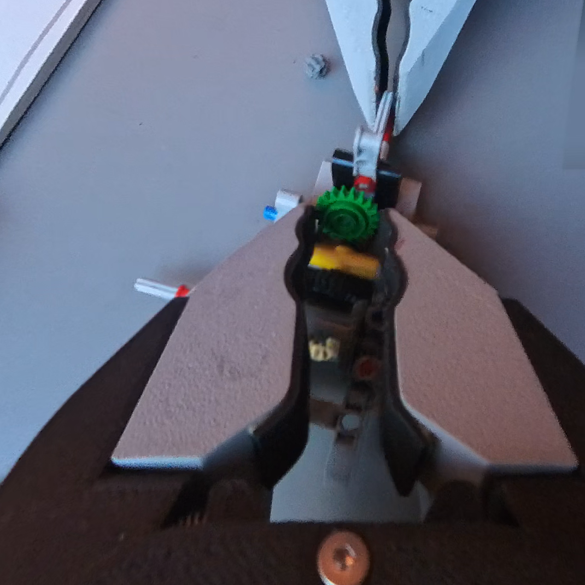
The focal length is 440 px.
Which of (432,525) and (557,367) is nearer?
(432,525)

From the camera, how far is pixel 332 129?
184 millimetres

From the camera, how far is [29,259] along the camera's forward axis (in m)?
0.181

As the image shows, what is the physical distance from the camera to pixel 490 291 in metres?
0.092

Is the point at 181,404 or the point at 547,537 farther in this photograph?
the point at 181,404

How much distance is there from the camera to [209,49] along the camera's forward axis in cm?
19.7

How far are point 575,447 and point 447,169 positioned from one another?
0.452ft

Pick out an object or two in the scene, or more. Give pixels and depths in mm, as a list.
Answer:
- green gear [346, 211]: 139 mm

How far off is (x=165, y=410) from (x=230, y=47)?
17.8 centimetres

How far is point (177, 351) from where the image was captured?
86 mm

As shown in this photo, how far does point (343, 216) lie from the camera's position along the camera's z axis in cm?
14.1

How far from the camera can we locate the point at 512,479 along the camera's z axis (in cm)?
6.1

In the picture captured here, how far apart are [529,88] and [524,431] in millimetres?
178

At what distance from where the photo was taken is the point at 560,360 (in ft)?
0.248

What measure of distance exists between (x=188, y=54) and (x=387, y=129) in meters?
0.101

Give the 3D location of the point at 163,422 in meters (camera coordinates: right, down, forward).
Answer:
(-0.019, 0.020, 0.075)

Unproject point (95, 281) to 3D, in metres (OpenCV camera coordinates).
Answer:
(-0.072, -0.006, 0.177)
